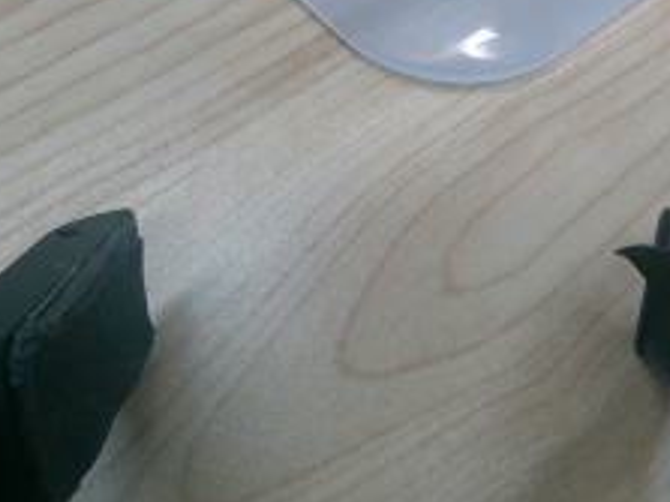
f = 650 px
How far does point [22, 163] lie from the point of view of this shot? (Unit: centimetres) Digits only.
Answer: 11.8
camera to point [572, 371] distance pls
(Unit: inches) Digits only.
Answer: 4.0
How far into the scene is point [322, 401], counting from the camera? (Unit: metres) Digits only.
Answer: 0.099
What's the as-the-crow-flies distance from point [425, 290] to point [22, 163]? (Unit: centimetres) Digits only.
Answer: 7.5
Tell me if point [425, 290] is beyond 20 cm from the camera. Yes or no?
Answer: no
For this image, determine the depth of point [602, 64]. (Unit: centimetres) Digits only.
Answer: 12.7
